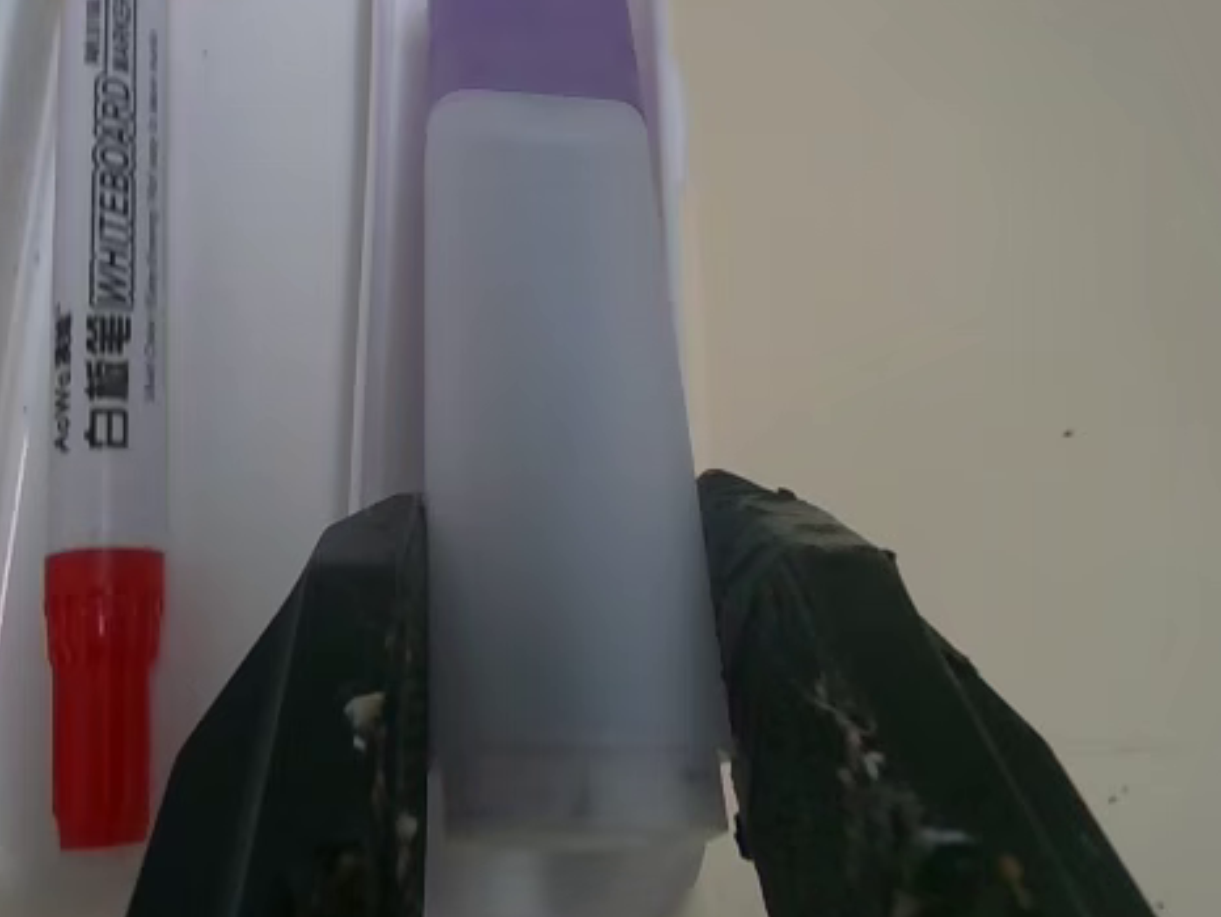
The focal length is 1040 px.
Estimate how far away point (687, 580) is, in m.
0.086
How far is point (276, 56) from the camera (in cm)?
14.7
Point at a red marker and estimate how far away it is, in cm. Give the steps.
Position in the image: (103, 572)
Edges: (53, 358), (163, 360)
Span in the image = √((163 - 53)² + (360 - 358)²) = 110 px
Physical span ≈ 1.3 cm
Depth = focal length × physical span / span in the image = 1040 × 1.3 / 110 = 12.3 cm
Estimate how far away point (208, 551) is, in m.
0.127
